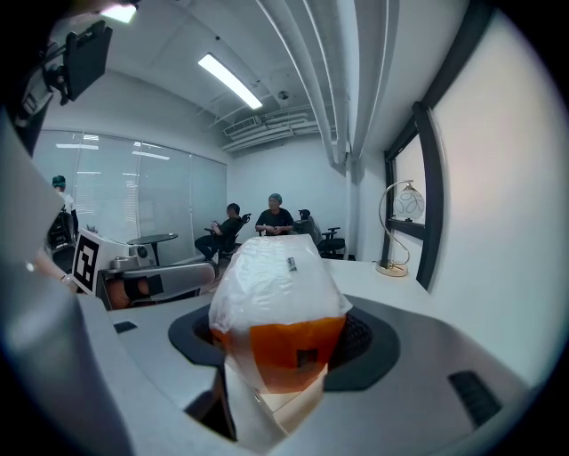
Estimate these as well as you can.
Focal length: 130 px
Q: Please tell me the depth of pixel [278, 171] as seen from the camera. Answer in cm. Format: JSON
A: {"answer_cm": 307.9}
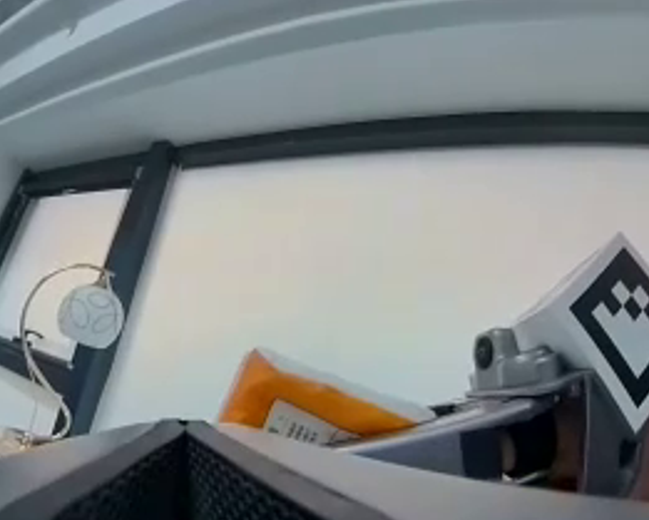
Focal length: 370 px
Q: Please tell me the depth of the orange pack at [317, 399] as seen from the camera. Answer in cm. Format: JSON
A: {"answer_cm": 15.2}
